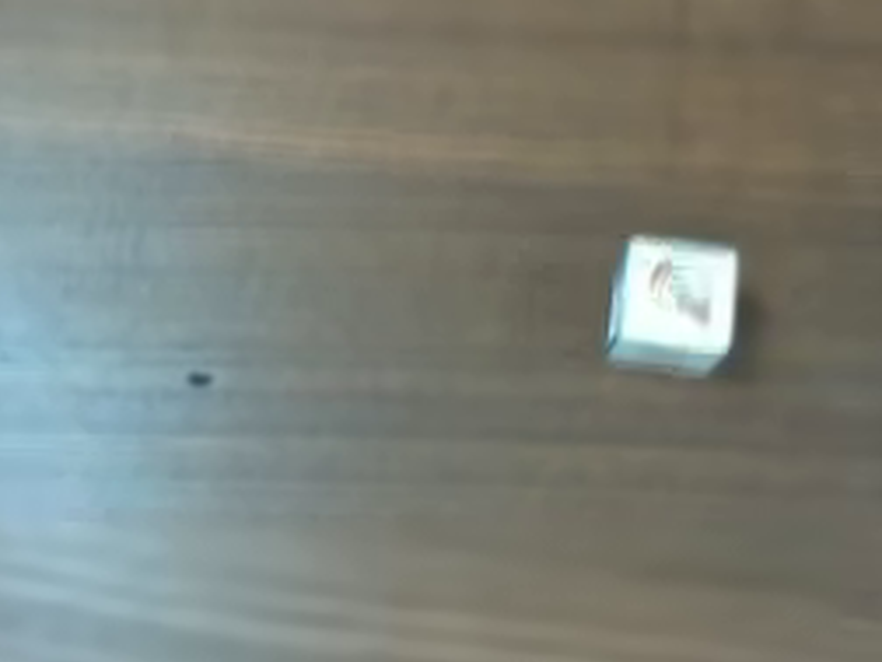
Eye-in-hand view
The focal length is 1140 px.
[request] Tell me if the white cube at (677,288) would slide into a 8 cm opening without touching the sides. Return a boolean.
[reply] true
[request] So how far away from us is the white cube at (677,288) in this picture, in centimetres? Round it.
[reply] approximately 32 cm
